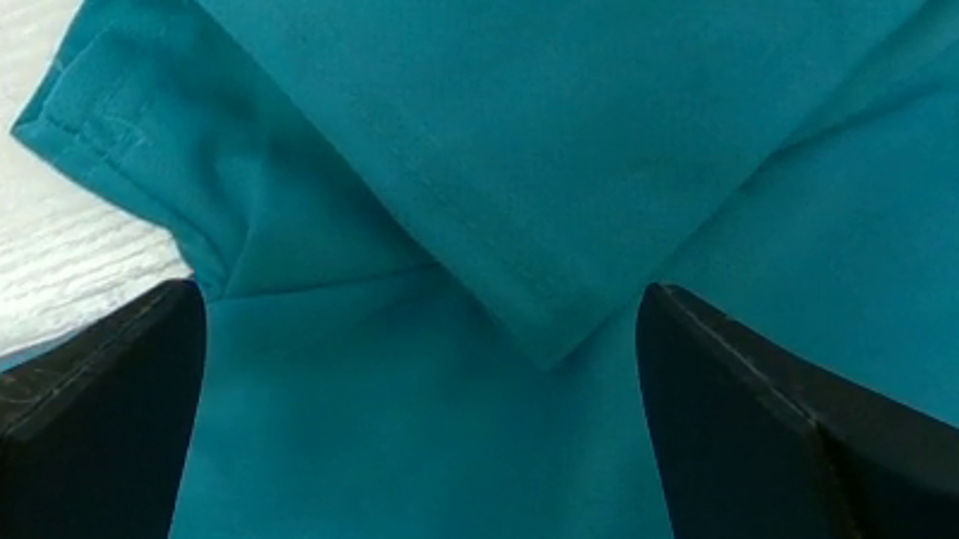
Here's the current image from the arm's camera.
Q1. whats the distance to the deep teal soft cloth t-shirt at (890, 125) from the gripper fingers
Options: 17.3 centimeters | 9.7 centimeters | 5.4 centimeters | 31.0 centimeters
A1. 9.7 centimeters

